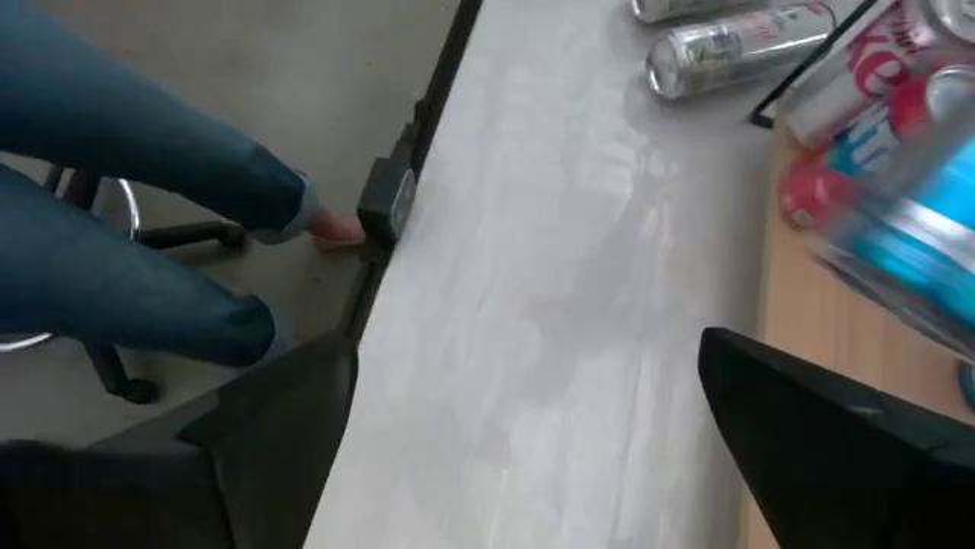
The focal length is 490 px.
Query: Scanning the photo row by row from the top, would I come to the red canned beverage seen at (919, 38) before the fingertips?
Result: Yes.
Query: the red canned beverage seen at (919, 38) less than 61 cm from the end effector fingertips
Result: Yes.
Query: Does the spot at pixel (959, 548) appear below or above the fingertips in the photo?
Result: Below.
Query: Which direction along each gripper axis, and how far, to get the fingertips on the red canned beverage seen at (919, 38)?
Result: 24.7 cm right / 8.5 cm up / 22.5 cm forward.
